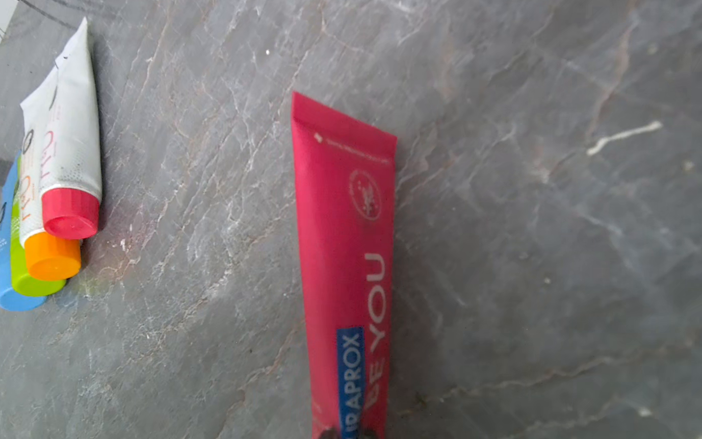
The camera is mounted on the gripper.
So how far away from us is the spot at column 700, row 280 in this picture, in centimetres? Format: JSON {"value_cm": 7.9}
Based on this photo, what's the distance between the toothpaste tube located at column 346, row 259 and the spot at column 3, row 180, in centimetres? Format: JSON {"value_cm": 44.0}
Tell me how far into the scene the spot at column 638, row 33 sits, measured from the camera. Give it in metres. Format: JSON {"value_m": 0.094}
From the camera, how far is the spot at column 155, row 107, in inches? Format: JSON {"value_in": 8.3}
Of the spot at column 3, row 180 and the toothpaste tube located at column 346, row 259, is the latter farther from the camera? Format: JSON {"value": false}
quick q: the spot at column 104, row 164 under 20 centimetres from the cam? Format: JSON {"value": false}
